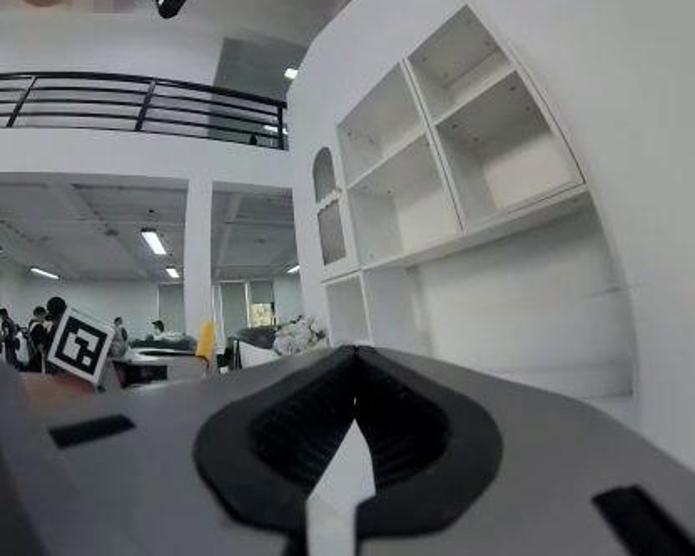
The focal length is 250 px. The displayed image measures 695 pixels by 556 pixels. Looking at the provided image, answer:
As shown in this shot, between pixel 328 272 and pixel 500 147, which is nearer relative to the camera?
pixel 500 147

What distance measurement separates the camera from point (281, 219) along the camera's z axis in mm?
3437

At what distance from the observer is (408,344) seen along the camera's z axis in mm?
941

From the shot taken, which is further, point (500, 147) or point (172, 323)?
point (172, 323)

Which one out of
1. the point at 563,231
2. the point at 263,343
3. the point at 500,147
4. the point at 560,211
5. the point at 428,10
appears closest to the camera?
the point at 560,211

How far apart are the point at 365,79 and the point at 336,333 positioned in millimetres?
1428

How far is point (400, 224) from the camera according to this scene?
1.034m

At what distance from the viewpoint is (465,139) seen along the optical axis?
0.648 meters

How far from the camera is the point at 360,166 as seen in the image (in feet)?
3.195

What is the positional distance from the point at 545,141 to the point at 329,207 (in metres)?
0.808

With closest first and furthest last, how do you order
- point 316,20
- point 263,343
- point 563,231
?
point 563,231, point 263,343, point 316,20

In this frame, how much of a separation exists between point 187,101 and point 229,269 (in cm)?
400.4

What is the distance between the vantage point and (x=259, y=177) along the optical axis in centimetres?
221.5

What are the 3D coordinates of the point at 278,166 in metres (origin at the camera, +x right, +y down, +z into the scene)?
(-0.715, -1.105, 2.322)

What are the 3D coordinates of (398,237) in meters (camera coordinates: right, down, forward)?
(0.211, -0.163, 1.019)

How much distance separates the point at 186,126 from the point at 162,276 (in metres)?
4.282

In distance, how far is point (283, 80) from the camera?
12.383ft

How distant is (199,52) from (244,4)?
49.44 inches

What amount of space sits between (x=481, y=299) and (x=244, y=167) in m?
2.254

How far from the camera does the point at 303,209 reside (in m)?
2.101

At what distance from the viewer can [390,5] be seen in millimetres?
927

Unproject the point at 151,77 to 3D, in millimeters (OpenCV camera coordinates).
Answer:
(-2192, -2019, 1781)
